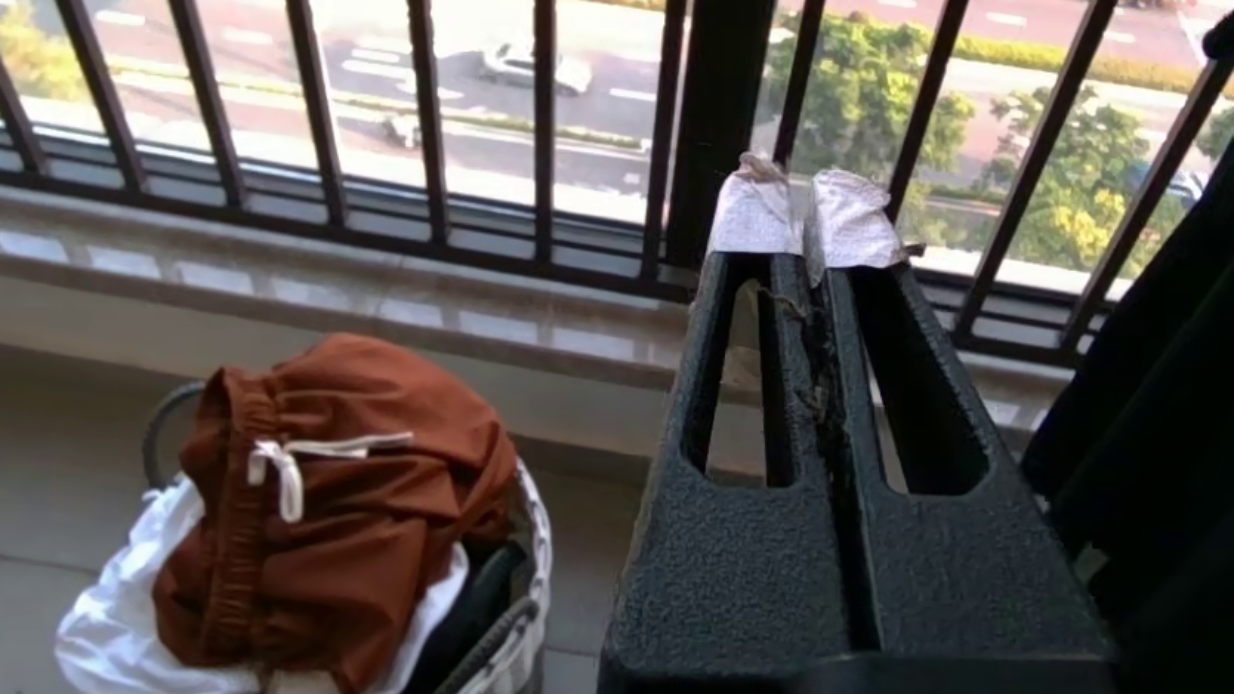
Width of the rust-brown garment please.
Answer:
0.232 meters
Tell me the distance between the camera and the white drawstring.
Answer:
0.792 meters
what is distance of the rust-brown garment to the camera
Answer:
0.760 meters
